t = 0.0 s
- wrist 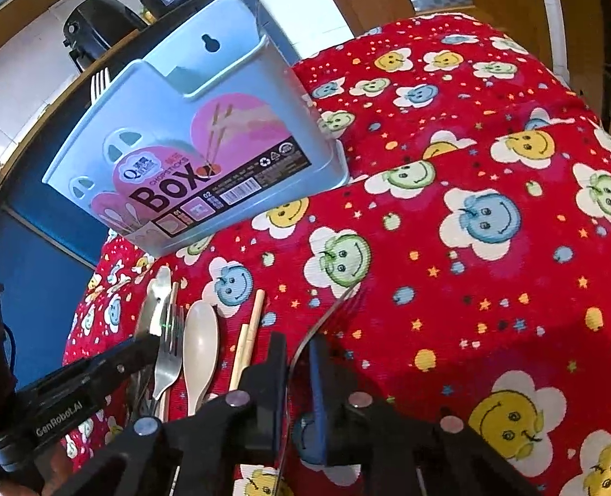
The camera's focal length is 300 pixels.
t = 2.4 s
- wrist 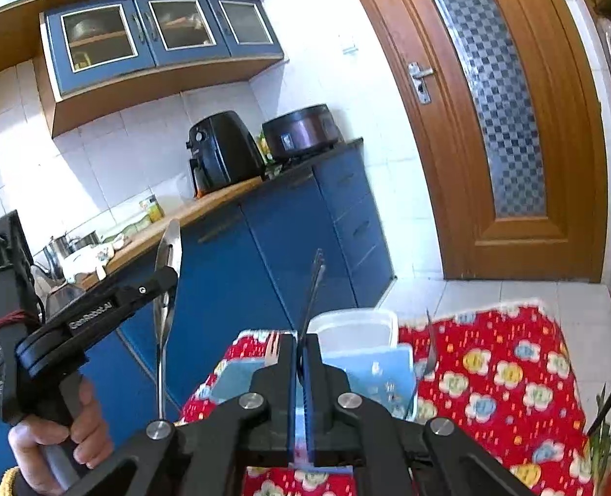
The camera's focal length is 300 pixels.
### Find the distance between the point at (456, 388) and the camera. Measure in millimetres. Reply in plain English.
Its depth is about 310 mm.

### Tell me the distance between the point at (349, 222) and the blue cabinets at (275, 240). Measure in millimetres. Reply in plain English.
Close to 445 mm.

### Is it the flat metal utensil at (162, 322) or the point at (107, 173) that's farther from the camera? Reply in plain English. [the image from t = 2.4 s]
The point at (107, 173).

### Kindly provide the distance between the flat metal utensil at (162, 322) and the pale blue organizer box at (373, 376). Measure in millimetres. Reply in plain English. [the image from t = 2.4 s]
It comes to 196 mm.

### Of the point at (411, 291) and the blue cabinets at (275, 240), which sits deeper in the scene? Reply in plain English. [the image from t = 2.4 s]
The point at (411, 291) is more distant.

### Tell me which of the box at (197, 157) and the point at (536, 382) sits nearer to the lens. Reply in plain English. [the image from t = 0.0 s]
The point at (536, 382) is closer.

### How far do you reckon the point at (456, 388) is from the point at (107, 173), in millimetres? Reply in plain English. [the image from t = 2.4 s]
I'd say 1258 mm.

